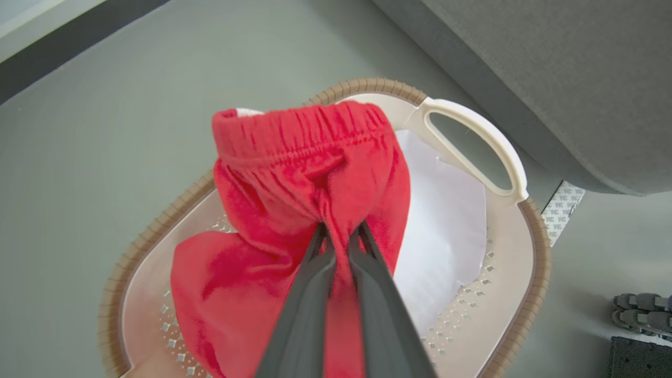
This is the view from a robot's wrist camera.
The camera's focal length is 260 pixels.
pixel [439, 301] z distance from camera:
248 mm
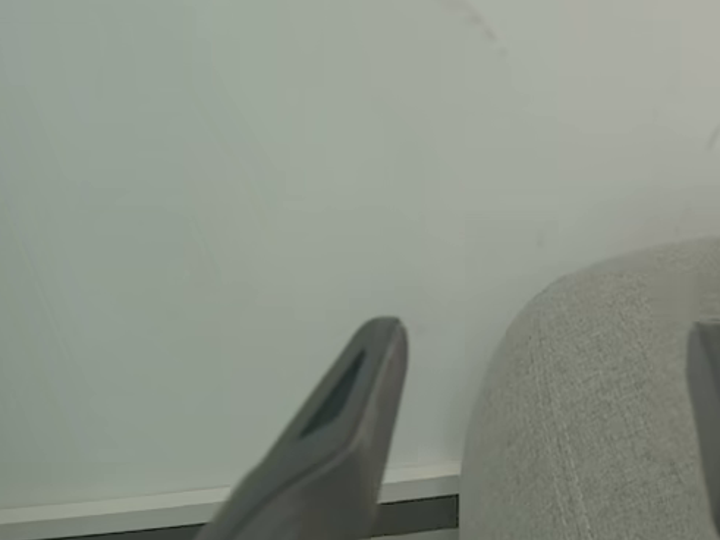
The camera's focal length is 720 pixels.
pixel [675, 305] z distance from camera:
281 mm
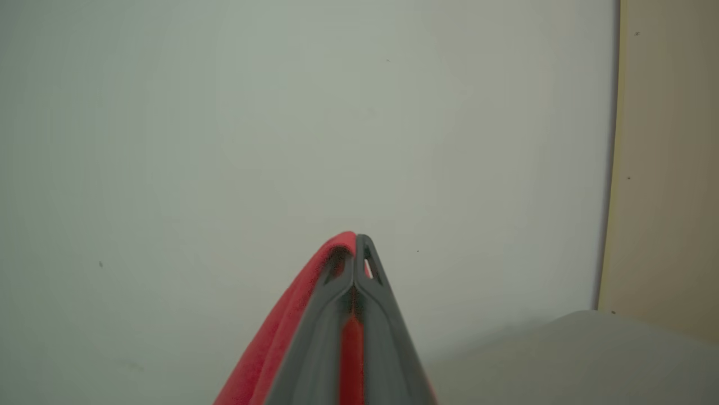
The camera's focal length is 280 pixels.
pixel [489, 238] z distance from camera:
653 mm
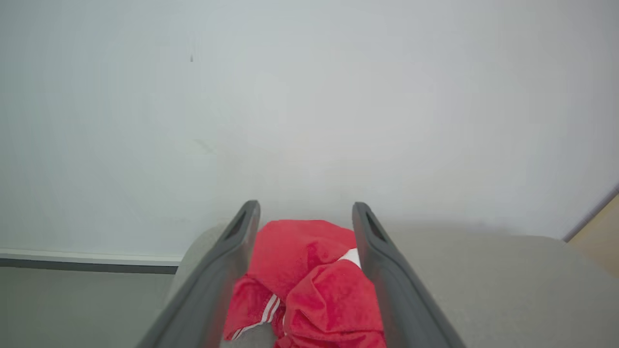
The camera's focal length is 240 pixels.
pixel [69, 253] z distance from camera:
613 mm
